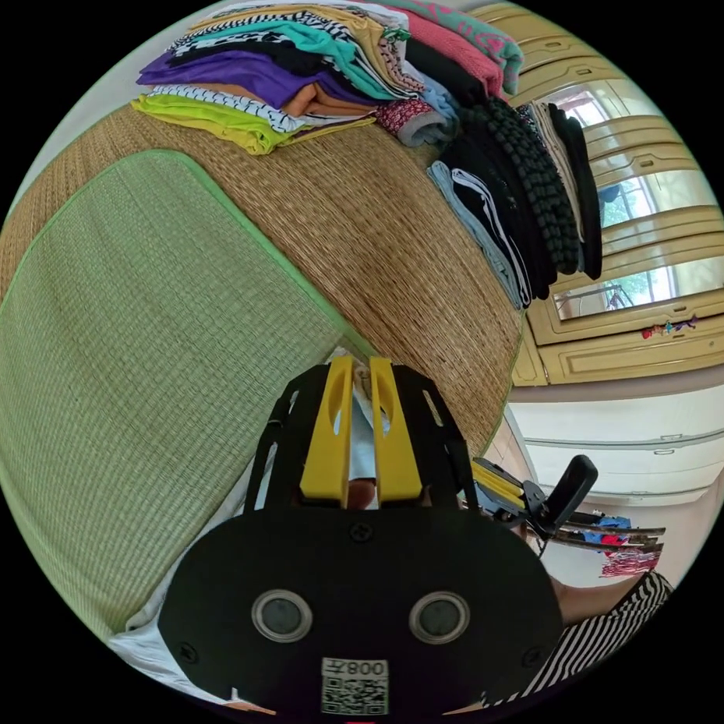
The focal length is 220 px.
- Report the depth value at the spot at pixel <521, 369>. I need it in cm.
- 162.3 centimetres
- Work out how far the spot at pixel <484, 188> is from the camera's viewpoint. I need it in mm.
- 410 millimetres
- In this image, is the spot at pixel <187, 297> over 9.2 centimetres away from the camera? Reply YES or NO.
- YES
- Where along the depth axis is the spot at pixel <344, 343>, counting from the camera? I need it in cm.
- 28.9 centimetres
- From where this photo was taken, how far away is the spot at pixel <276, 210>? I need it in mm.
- 262 millimetres
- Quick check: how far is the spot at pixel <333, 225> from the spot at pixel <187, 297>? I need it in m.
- 0.236 metres
